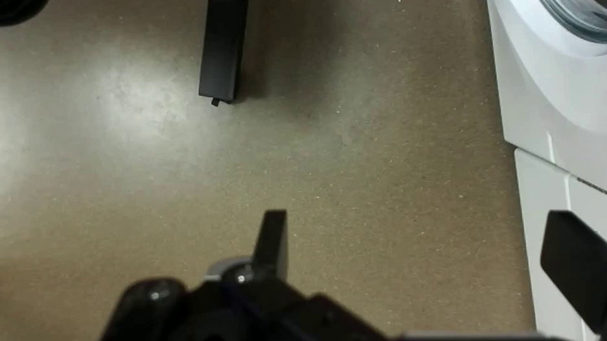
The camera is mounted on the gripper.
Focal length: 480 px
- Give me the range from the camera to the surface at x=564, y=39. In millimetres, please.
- 424 millimetres
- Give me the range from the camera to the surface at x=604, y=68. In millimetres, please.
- 335 millimetres
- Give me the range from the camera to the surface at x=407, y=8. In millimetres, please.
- 863 millimetres
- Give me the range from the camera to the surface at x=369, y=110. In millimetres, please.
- 903 millimetres
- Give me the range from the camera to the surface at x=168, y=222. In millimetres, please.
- 1008 millimetres
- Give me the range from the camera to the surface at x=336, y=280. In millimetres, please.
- 971 millimetres
